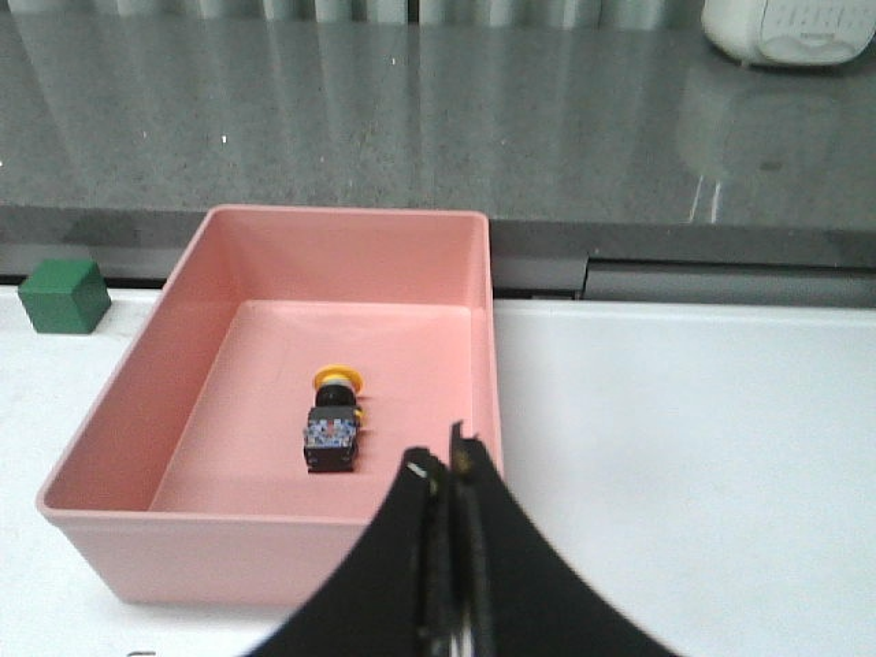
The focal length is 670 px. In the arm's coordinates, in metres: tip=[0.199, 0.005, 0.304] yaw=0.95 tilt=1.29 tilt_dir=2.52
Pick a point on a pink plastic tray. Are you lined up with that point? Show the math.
Pink plastic tray: pixel (184, 492)
Spot straight below the gripper: below the picture
Offset right in the picture ≈ -0.178 m
Offset up in the picture ≈ 0.222 m
Picture right, in the arm's axes = (cos(yaw), sin(yaw)) = (cos(0.95), sin(0.95)) = (0.582, 0.813)
Picture up, in the arm's axes = (-sin(yaw), cos(yaw)) = (-0.813, 0.582)
Move = offset right × picture right + offset up × picture up = -0.178 × (0.582, 0.813) + 0.222 × (-0.813, 0.582) = (-0.284, -0.016) m
Goal = tip + move = (0.199, 0.005) + (-0.284, -0.016) = (-0.085, -0.011) m
Length of the move = √((-0.284)² + (-0.016)²) = 0.284 m
Lined up (within 0.02 m)? 0.284 ≥ 0.02, so no
